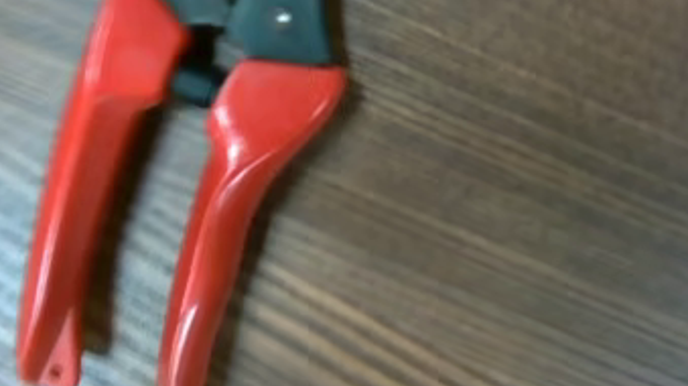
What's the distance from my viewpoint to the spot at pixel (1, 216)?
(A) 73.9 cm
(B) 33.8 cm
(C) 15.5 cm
C
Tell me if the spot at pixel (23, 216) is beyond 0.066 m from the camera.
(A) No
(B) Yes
B
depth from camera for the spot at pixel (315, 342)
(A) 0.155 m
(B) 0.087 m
A
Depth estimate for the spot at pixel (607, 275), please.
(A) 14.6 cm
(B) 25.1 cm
A
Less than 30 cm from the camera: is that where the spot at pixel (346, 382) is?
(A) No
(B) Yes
B
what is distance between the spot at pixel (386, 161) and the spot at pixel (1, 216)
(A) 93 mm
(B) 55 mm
A
